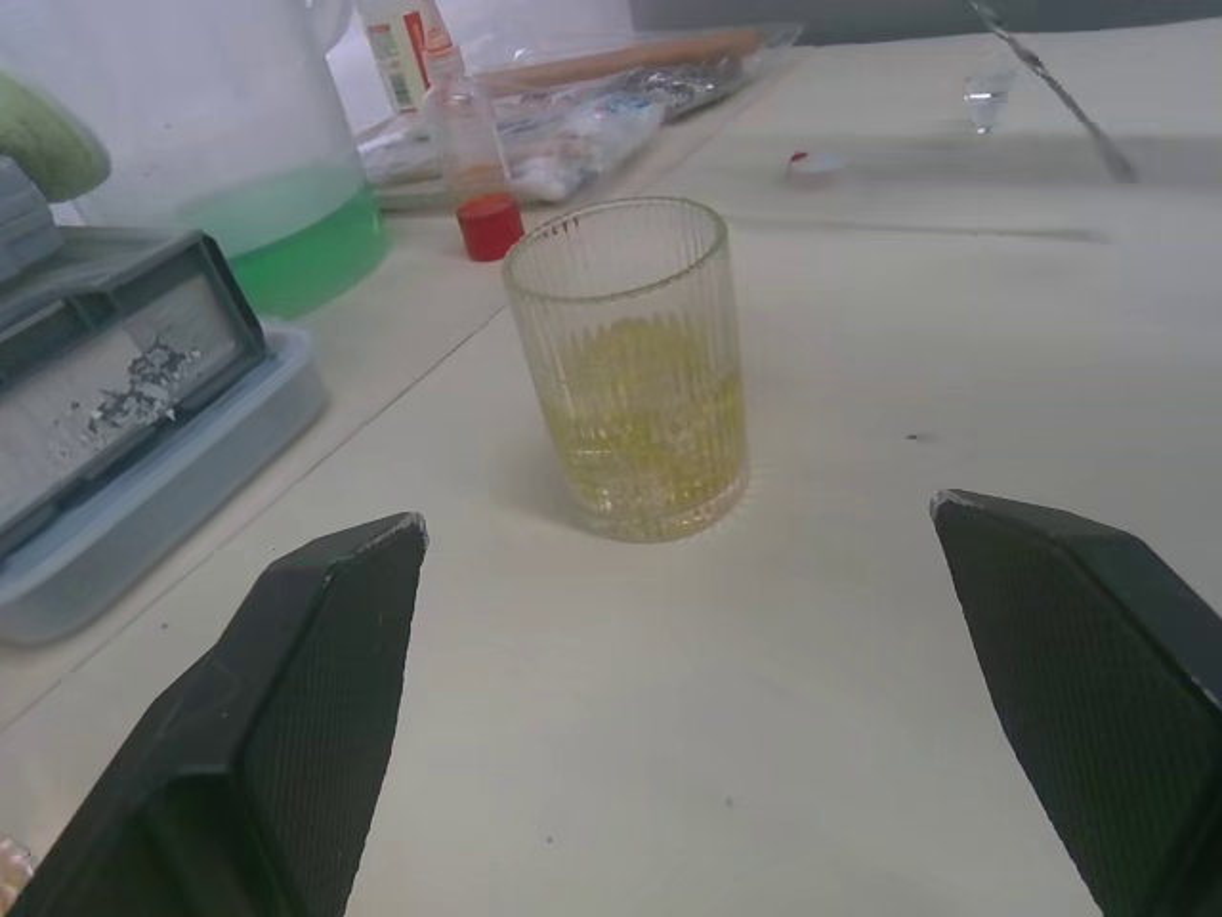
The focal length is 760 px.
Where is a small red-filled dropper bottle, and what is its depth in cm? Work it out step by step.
Location: (461, 115)
Edge pixels: (433, 139), (496, 121)
Size in the image = sqrt((496 - 433)^2 + (139 - 121)^2) = 66 px
Real size: about 3.7 cm
Distance = focal length * real size / size in the image = 760 * 3.7 / 66 = 42.6 cm
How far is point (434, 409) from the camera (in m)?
0.355
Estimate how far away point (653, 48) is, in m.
0.648
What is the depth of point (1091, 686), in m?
0.069
